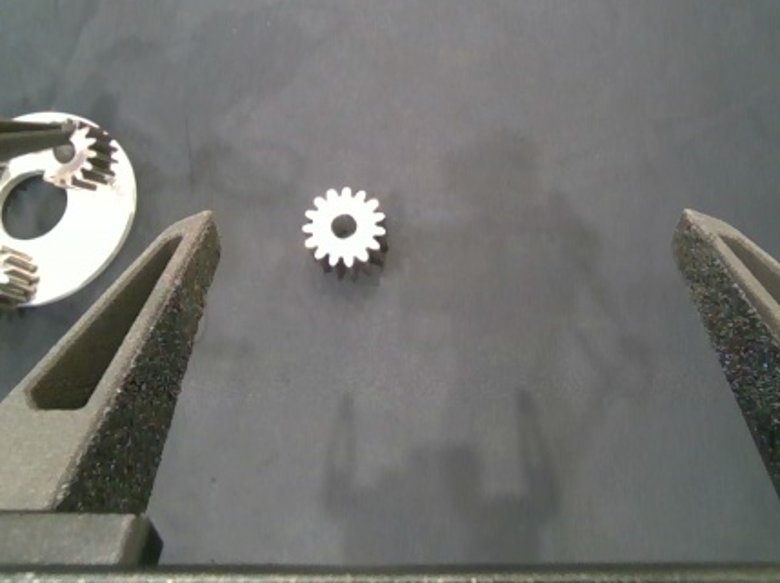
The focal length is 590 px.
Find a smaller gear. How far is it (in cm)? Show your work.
Position in the image: (82, 171)
Opposite edges: (73, 187), (99, 129)
Span in pixels = sqrt((99 - 73)**2 + (187 - 129)**2) = 64 px
Physical span ~ 4.3 cm
Depth = focal length * physical span / span in pixels = 590 * 4.3 / 64 = 39.6 cm
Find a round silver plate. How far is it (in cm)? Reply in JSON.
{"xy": [75, 249], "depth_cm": 38.5}
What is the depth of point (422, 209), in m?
0.389
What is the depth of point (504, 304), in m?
0.368
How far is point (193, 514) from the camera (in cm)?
34.2
